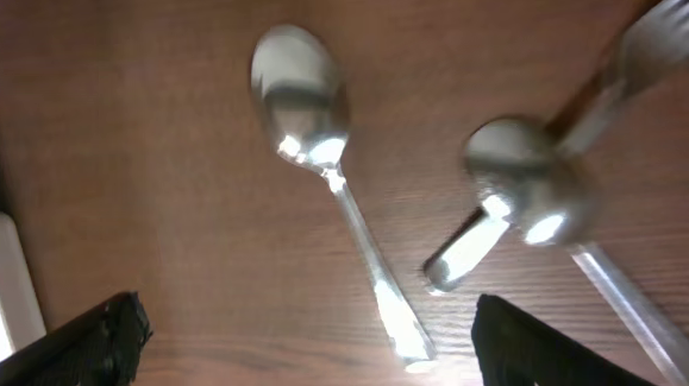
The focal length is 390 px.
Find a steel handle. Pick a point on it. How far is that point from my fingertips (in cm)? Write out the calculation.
Where the fingertips would meet: at (303, 313), depth ≈ 9.5 cm
Steel handle: at (658, 334), depth ≈ 19.7 cm
Ahead = object depth − fingertip depth = 19.7 − 9.5 = 10.2 cm
Right of the fingertips ≈ 18.2 cm
Down from the fingertips ≈ 4.9 cm
Straight-line distance = √(ahead² + right² + down²) = √(10.2² + 18.2² + 4.9²) = 21.4 cm
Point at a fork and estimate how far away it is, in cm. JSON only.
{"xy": [650, 55], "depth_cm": 16.8}
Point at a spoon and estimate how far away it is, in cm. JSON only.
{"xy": [296, 82], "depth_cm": 18.2}
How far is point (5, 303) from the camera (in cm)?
19.0
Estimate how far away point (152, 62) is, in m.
0.185
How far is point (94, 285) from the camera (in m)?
0.215
